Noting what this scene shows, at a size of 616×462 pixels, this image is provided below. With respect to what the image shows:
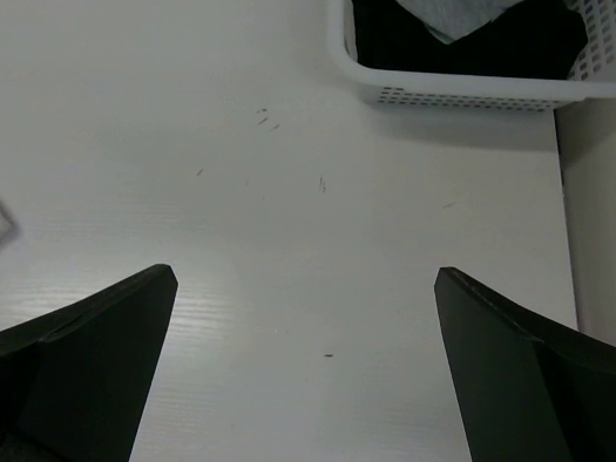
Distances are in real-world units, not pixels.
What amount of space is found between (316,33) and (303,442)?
395 millimetres

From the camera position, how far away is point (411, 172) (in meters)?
0.440

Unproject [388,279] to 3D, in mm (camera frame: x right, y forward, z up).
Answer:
(73, 415, -44)

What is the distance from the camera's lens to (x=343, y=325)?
40.6cm

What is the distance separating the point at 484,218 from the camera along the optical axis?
0.428 metres

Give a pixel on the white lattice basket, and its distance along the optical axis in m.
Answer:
[487, 93], 0.349 m

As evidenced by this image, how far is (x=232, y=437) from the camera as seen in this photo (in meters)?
0.385

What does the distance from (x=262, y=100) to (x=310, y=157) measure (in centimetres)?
7.9

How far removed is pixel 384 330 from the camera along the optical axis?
1.328ft

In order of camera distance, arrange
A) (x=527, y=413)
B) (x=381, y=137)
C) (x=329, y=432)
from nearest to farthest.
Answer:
(x=527, y=413), (x=329, y=432), (x=381, y=137)

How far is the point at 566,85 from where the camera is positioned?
34.8cm

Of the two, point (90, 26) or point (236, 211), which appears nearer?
point (236, 211)

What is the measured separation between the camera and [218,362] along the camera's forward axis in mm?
399

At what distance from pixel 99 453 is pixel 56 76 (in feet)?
1.527

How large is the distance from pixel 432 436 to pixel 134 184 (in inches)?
13.71

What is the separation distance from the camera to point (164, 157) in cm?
44.5

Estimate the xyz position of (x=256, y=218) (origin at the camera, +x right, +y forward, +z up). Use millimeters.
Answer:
(-48, 430, 12)

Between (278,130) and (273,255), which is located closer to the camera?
(273,255)
